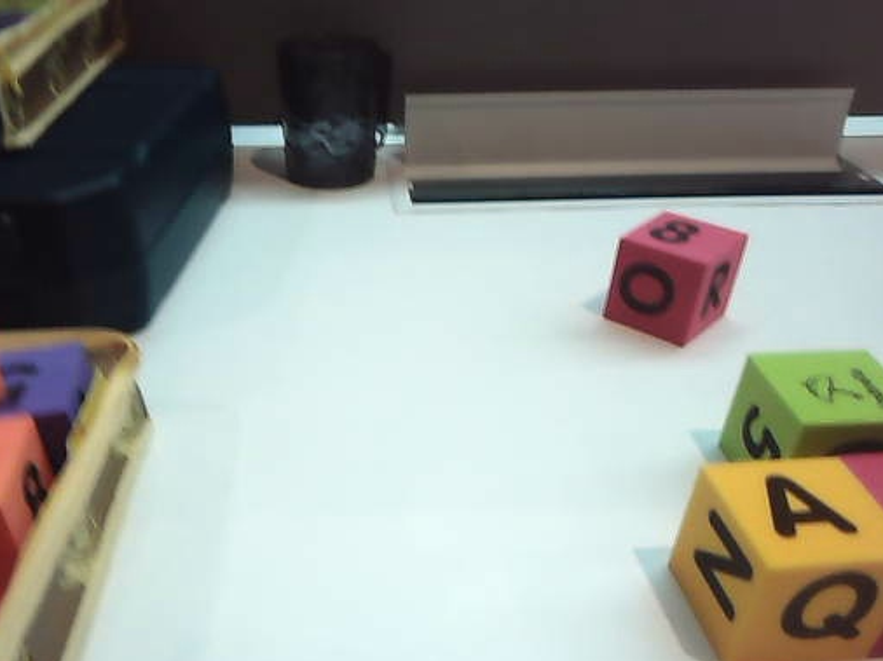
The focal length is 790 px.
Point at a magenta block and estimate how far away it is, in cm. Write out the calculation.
Pixel: (677, 265)
Endpoints: (655, 336), (689, 219)
Span in pixels = √((689 − 655)² + (336 − 219)²) = 122 px
Real span ≈ 6.9 cm
Depth = focal length × real span ÷ span in pixels = 790 × 6.9 ÷ 122 = 44.7 cm
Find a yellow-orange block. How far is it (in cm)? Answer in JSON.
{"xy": [786, 557], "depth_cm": 24.2}
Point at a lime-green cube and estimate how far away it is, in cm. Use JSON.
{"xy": [801, 402], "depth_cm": 31.0}
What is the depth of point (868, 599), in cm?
25.1
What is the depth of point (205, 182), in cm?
54.2
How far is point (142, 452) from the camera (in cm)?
36.2
